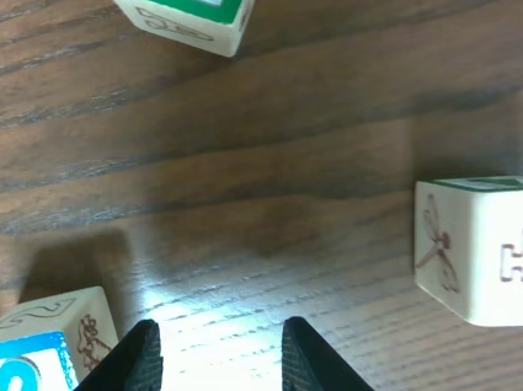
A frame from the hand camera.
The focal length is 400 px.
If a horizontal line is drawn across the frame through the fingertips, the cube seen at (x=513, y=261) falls above it.
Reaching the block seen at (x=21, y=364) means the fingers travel 1.8 in left, 0.1 in down and 0.1 in back.
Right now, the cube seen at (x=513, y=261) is 2.7 in from the gripper tips.
